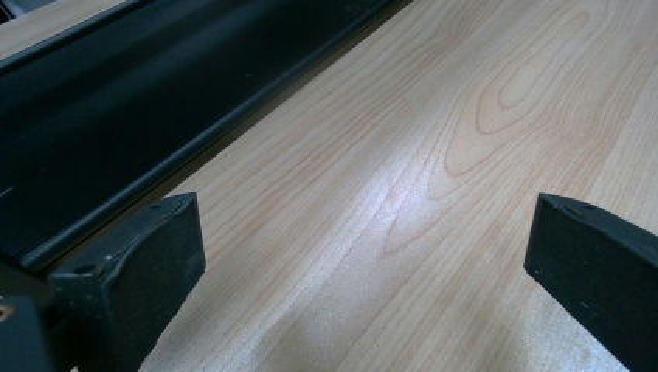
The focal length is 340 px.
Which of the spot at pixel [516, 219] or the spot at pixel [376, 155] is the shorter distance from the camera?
The spot at pixel [516, 219].

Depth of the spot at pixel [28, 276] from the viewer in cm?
Roughly 13.1 cm.

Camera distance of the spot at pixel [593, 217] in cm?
Roughly 7.3 cm.

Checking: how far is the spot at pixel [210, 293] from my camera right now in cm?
Roughly 14.0 cm.

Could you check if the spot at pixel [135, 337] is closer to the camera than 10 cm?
Yes.

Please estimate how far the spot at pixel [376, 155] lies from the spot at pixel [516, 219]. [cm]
Roughly 7.1 cm.

